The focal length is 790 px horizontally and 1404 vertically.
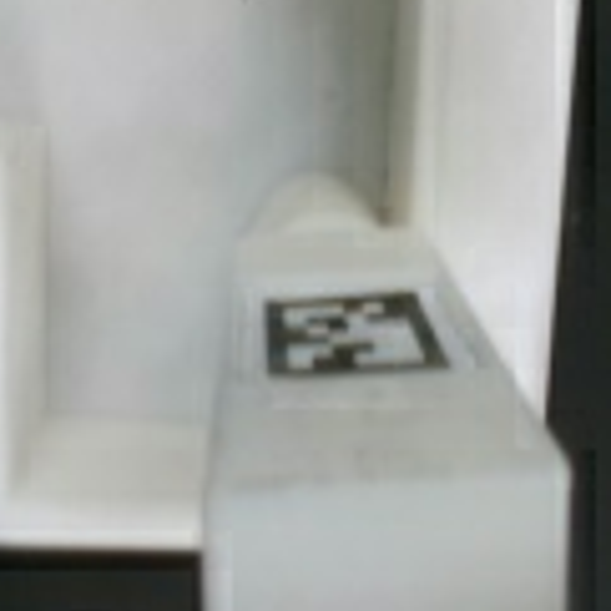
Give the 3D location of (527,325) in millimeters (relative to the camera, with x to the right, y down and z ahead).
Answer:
(37, 2, 131)

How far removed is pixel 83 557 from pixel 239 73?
63 millimetres

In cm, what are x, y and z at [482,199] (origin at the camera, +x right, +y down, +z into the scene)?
(2.9, -1.0, 12.8)

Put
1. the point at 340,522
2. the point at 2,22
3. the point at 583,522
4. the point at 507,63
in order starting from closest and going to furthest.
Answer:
the point at 340,522, the point at 507,63, the point at 2,22, the point at 583,522

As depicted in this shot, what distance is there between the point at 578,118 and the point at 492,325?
4.0 centimetres

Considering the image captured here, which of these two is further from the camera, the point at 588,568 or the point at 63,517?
the point at 588,568

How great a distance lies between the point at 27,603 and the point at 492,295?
0.321 ft

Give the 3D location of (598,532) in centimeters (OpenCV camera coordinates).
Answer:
(6.1, 2.7, 16.7)

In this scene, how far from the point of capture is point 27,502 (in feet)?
0.43

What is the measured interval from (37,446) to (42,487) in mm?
12

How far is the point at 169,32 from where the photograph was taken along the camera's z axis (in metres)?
0.15

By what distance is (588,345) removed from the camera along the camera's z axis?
161 mm

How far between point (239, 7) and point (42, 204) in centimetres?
4.2

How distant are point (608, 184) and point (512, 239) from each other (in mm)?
39

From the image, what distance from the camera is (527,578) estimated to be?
0.07 metres

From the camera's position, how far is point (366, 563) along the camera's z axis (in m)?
0.07

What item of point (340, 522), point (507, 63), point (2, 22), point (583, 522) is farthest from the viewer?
point (583, 522)

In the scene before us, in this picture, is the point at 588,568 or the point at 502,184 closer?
the point at 502,184

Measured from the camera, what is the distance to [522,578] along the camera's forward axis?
0.07 m

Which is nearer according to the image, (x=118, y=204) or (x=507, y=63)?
(x=507, y=63)

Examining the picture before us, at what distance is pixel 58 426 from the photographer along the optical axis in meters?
0.15

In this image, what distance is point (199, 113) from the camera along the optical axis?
0.493 ft

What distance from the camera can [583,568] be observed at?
0.17 metres
